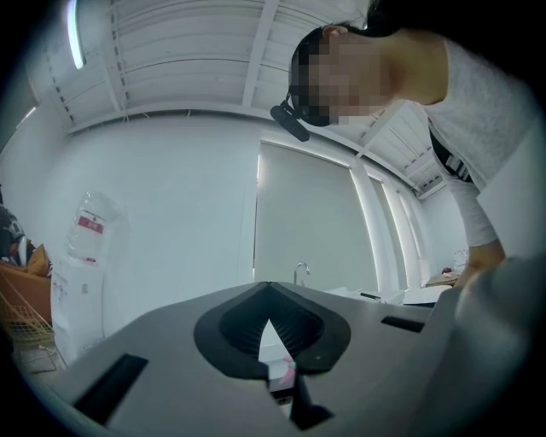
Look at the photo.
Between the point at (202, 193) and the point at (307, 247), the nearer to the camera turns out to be the point at (202, 193).
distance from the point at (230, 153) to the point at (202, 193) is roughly 52 centimetres
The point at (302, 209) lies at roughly 130 centimetres from the camera.
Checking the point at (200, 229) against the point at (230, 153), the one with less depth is the point at (200, 229).
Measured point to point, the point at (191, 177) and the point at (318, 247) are 130 centimetres apart.
